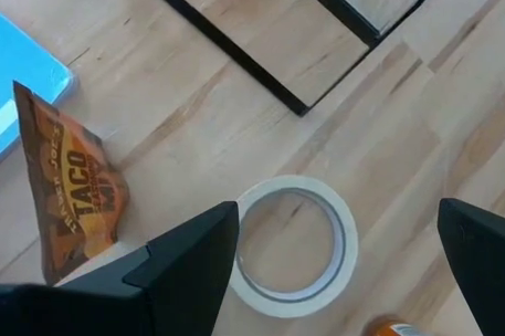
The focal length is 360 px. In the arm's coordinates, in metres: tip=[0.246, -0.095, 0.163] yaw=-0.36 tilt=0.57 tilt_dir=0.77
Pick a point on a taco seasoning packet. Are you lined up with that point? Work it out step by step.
Taco seasoning packet: at (71, 190)
Spot straight below the gripper: (257, 213)
Error right in the image ≈ -0.099 m
Error up in the image ≈ 0.012 m
Image right, in the arm's axes = (cos(yaw), sin(yaw)) = (cos(-0.36), sin(-0.36)) = (0.936, -0.352)
Image up, in the arm's axes = (-sin(yaw), cos(yaw)) = (0.352, 0.936)
Move = error right × image right + error up × image up = -0.099 × (0.936, -0.352) + 0.012 × (0.352, 0.936) = (-0.088, 0.046) m
Target = tip + move = (0.246, -0.095) + (-0.088, 0.046) = (0.158, -0.049) m
Distance to move = √((-0.088)² + 0.046²) = 0.099 m
Lined up (within 0.02 m)? 0.099 ≥ 0.02, so no
